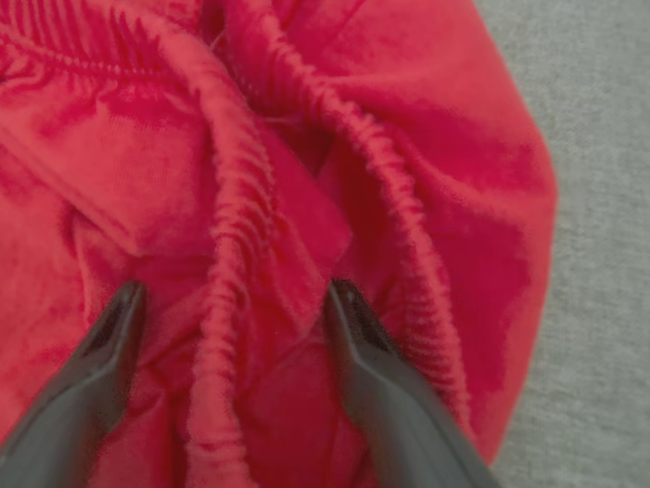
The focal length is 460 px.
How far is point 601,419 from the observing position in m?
0.082

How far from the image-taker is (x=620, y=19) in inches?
4.41

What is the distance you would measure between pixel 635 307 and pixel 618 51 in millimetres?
56

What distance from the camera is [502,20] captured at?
0.110m

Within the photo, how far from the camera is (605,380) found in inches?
3.30

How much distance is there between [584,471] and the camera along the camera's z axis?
0.258ft

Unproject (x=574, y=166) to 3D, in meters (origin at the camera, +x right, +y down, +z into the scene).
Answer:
(0.047, -0.015, 0.098)

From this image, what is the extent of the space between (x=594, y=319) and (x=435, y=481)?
0.042m

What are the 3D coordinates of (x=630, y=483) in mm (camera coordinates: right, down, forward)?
(47, 37, 79)

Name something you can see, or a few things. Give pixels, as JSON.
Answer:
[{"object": "gathered elastic waistband", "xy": [231, 207]}]

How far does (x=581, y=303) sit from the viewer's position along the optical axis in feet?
0.288

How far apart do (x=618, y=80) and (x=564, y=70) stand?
11 millimetres

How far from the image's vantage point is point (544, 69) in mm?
105

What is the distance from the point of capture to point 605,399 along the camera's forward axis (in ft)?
0.271
